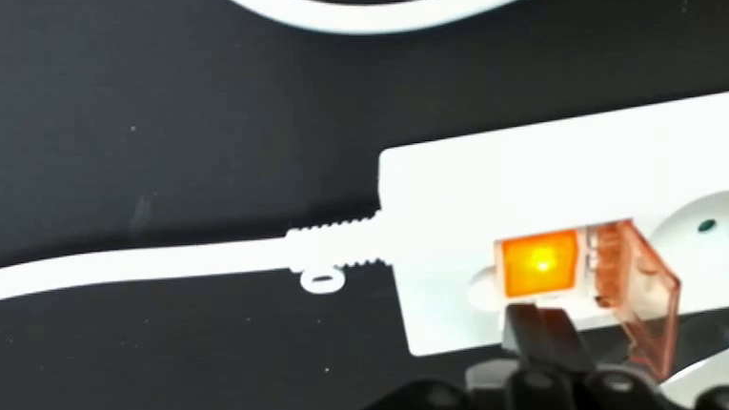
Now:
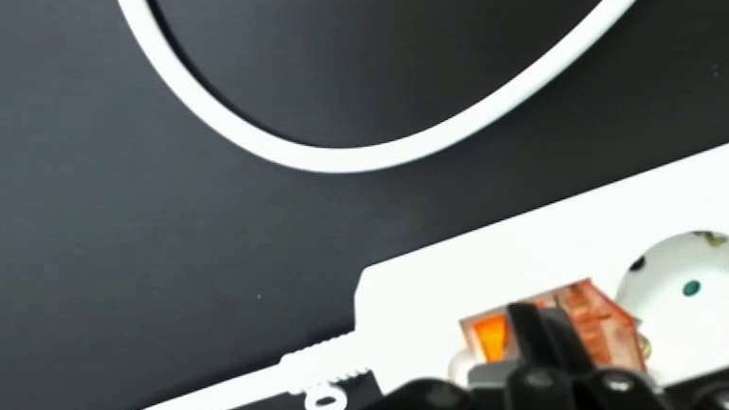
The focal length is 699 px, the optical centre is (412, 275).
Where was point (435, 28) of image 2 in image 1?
out of view
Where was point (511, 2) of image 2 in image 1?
out of view
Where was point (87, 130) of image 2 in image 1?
out of view
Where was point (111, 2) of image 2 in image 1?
out of view
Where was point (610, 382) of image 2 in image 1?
on the gripper
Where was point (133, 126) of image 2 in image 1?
out of view
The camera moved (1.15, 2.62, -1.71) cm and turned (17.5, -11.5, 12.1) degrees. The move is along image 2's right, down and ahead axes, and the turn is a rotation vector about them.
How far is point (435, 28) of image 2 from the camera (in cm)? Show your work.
In image 1: out of view, so can't triangulate
Depth by eye ≈ 19.1 cm
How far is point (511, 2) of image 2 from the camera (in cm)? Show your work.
In image 1: out of view, so can't triangulate
Depth by eye ≈ 19.0 cm
